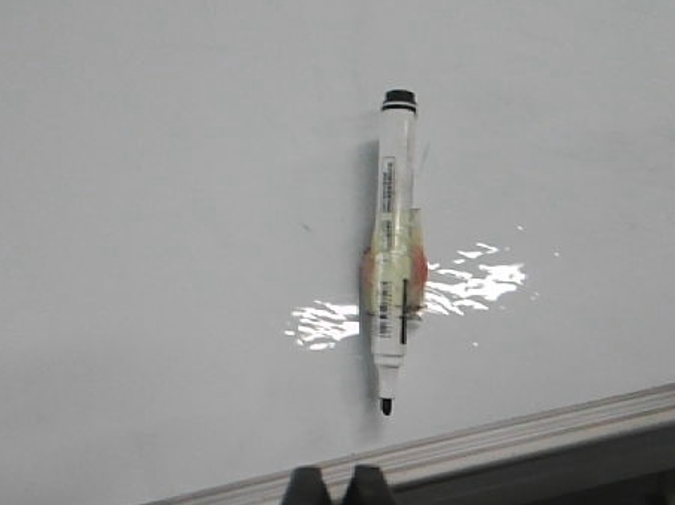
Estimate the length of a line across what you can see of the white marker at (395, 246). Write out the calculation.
Actual size ~ 12.5 cm
Edges: (395, 90), (395, 388)
Size in the image = 388 - 90 = 298 px
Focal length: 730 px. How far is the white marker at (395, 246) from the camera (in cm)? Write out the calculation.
Depth = focal length * actual size / size in the image = 730 * 12.5 / 298 = 30.6 cm
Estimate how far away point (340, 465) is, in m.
0.325
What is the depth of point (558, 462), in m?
0.343
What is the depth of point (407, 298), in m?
0.314
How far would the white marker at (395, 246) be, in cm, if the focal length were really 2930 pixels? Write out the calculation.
Depth = focal length * actual size / size in the image = 2930 * 12.5 / 298 = 122.9 cm
